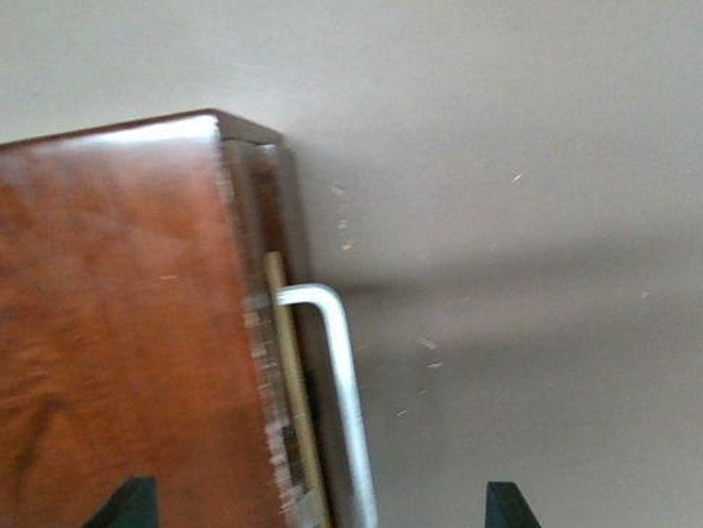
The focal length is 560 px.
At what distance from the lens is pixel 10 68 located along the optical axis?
43.0 centimetres

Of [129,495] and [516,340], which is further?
[516,340]

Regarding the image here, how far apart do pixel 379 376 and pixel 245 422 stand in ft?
0.744

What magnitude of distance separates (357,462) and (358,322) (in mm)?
159

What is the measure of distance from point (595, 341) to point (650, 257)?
3.13 inches

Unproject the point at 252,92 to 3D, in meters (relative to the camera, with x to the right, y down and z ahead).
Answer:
(-0.075, -0.129, 0.432)

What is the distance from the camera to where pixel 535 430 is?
47.9 cm

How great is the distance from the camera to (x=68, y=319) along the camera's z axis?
0.811ft

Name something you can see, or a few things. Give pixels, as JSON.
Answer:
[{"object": "handle", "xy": [344, 414]}]

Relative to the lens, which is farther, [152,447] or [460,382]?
[460,382]

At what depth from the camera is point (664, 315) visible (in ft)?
1.510

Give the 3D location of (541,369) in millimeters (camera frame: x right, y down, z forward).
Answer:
(159, 89, 469)

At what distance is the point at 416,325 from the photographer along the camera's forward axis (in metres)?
0.463

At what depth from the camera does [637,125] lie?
1.427 feet

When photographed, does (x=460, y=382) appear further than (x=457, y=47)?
Yes

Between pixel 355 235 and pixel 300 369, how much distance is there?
156 mm

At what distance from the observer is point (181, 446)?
0.847 feet

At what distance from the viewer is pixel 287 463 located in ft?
0.872
